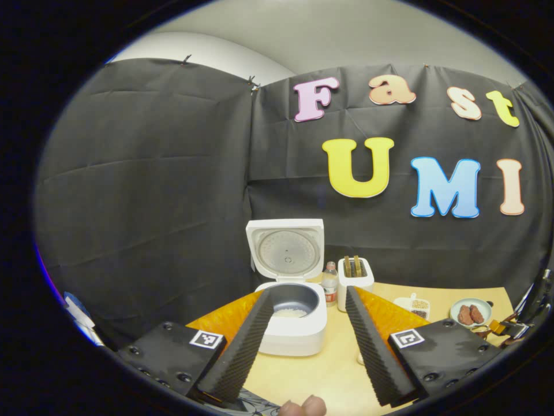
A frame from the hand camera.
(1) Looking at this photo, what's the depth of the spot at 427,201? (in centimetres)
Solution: ~66.5 cm.
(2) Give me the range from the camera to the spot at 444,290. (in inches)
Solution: ~19.6 in.
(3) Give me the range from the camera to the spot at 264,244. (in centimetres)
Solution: ~63.4 cm.
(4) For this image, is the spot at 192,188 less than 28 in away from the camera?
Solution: No.
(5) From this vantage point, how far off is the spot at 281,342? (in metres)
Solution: ~0.373 m.
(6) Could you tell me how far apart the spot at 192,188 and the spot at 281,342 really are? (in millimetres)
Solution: ~919 mm.
